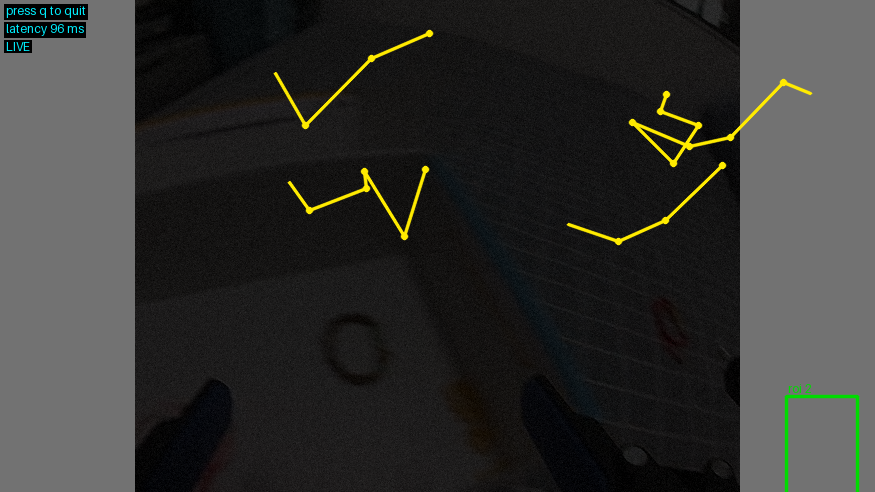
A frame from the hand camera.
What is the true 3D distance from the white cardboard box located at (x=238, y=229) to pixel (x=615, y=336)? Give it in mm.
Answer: 375
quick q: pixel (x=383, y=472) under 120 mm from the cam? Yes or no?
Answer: No.
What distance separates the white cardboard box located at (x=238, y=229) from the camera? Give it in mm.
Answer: 252
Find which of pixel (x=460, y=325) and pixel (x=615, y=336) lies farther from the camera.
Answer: pixel (x=615, y=336)
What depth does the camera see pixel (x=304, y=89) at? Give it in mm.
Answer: 707
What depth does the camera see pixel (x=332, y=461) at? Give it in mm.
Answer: 210
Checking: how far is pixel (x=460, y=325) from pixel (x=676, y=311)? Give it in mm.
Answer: 312
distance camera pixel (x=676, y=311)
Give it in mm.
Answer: 383
